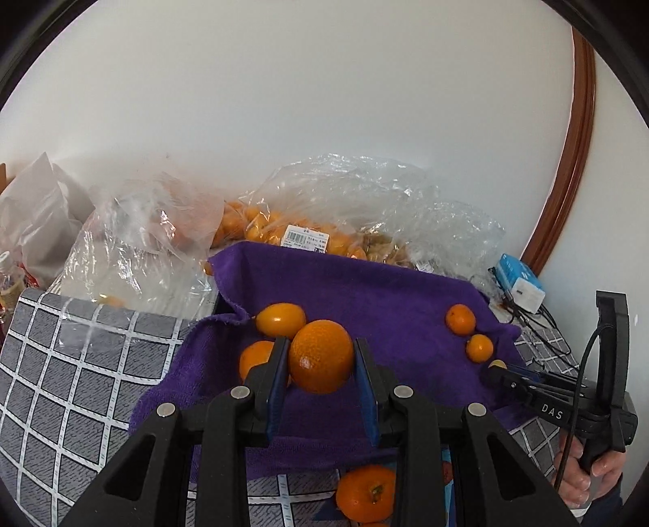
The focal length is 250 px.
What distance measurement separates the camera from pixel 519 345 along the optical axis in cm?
28.3

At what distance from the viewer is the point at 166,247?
21.7 cm

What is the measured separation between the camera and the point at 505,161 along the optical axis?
38.1 cm

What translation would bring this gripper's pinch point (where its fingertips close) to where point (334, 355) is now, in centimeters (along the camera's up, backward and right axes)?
(0.4, 3.0, 0.6)

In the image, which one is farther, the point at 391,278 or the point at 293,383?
the point at 391,278

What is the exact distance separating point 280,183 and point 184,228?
14.6cm

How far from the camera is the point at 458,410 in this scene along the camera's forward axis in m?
0.068

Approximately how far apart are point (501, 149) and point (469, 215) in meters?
0.211

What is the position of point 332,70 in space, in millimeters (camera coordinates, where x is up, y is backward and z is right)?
(321, -278, 19)

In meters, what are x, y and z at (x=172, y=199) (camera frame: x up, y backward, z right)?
(0.095, -0.242, -0.171)

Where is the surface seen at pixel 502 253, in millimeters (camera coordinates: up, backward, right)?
(72, -520, 474)

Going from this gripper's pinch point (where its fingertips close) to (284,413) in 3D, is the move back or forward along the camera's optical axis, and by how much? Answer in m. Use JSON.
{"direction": "forward", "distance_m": 0.026}

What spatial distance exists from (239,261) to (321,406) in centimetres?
15.5

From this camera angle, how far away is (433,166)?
384mm

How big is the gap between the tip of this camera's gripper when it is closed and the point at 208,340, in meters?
0.078

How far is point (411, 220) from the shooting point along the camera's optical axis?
37.1cm

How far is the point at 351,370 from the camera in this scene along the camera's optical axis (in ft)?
0.351

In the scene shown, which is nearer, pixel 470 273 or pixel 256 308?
pixel 256 308

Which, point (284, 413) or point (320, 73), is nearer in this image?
point (284, 413)

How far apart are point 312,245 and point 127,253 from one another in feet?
0.725

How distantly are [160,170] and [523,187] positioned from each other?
76.3 cm

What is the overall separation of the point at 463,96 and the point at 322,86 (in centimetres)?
26.2

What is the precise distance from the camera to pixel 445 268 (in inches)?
13.94

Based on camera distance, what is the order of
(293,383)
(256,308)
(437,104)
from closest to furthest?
(293,383), (256,308), (437,104)

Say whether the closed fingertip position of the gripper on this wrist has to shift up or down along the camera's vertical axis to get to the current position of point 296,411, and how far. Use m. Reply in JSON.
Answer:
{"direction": "down", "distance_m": 0.057}

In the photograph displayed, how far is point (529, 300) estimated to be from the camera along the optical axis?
38.3cm

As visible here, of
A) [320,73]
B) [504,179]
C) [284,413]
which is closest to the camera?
[284,413]
